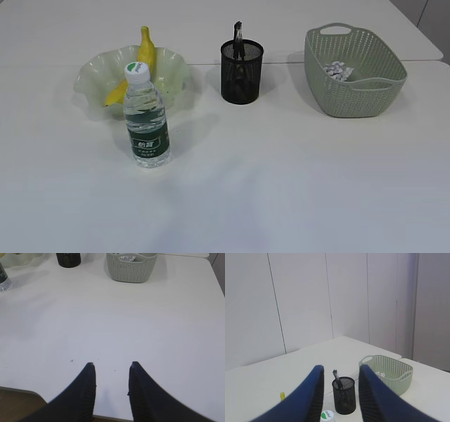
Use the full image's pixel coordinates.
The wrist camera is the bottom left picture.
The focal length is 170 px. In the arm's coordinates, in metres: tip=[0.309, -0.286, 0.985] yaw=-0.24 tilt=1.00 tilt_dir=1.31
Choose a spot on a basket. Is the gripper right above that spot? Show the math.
Basket: at (131, 269)
Spot straight below the gripper: (106, 412)
Offset right in the image ≈ 0.071 m
Offset up in the image ≈ 0.370 m
Image right, in the arm's axes = (cos(yaw), sin(yaw)) = (cos(-0.24), sin(-0.24)) = (0.971, -0.238)
Image up, in the arm's axes = (-sin(yaw), cos(yaw)) = (0.238, 0.971)
Move = offset right × image right + offset up × image up = 0.071 × (0.971, -0.238) + 0.370 × (0.238, 0.971) = (0.157, 0.342) m
New position = tip + move = (0.309, -0.286) + (0.157, 0.342) = (0.466, 0.056) m
Length of the move = √(0.157² + 0.342²) = 0.376 m
Lined up (within 0.02 m)? 0.376 ≥ 0.02, so no
